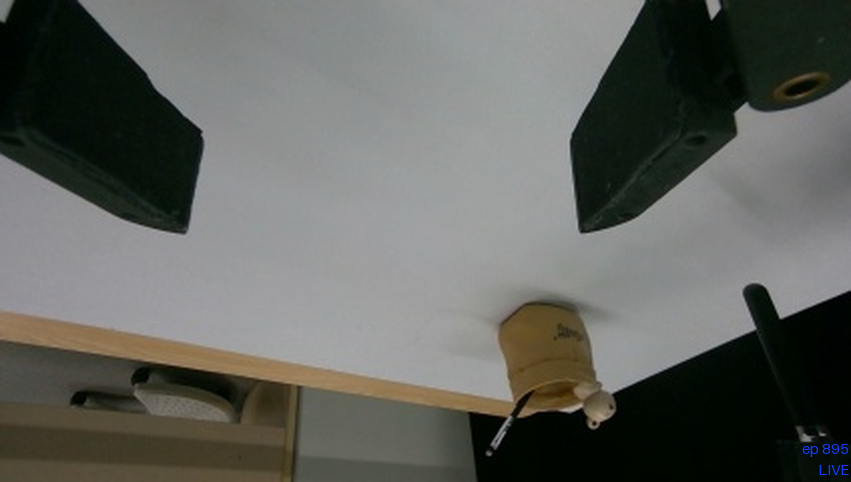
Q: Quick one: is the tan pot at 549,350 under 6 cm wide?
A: No
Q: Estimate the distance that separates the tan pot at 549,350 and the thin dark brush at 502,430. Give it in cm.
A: Around 7.9 cm
